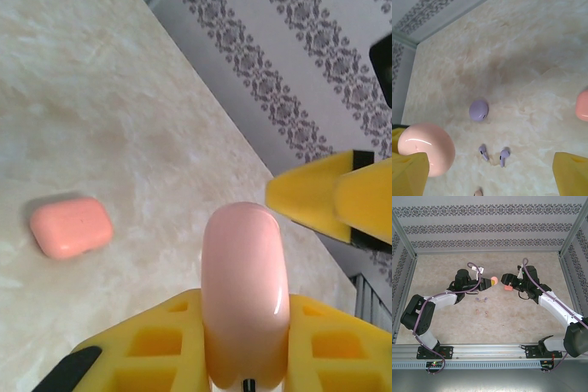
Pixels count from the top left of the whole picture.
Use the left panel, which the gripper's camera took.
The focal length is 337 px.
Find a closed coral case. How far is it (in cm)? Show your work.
Position in the image: (71, 227)
Edges: (34, 237), (109, 218)
Span in the image = sqrt((109 - 34)^2 + (237 - 218)^2) = 77 px
Actual span ≈ 5.7 cm
Distance from the camera = focal length * actual span / span in the image = 337 * 5.7 / 77 = 24.9 cm
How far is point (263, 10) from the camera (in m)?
0.613
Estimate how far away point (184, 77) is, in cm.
57.3
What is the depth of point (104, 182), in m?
0.326
